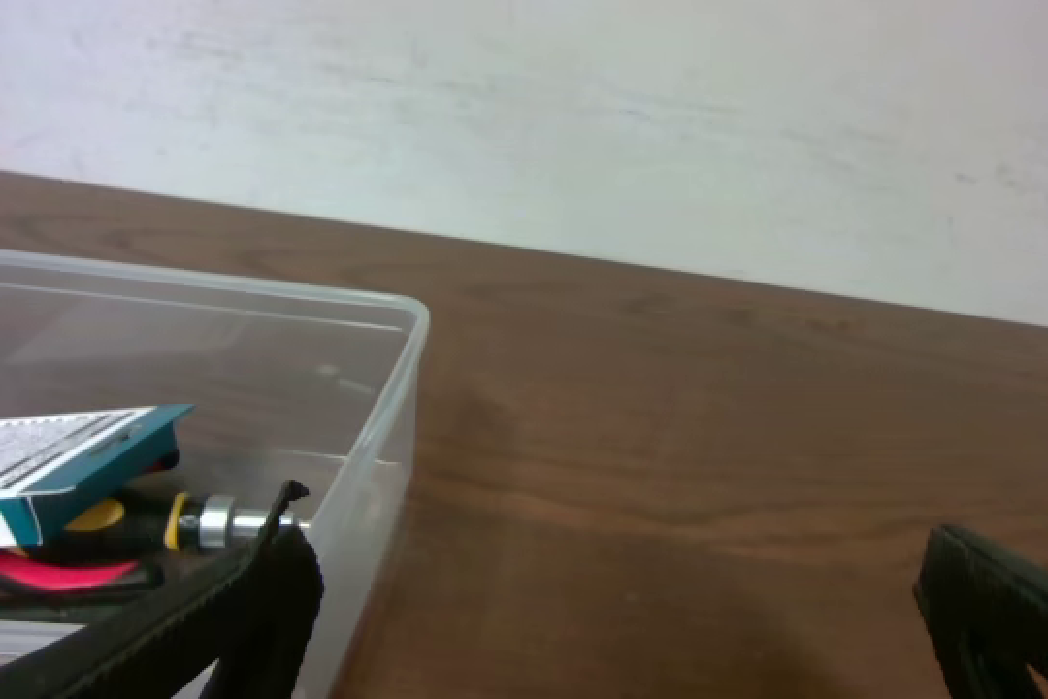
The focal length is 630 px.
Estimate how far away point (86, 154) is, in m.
0.587
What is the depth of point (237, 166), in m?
0.579
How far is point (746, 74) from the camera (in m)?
0.511
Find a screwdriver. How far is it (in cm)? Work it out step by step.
Position in the image: (138, 525)
Opposite edges: (142, 494), (147, 554)
Span in the image = √((147 - 142)² + (554 - 494)²) = 60 px
True span ≈ 2.5 cm
Distance = focal length × true span / span in the image = 630 × 2.5 / 60 = 26.2 cm
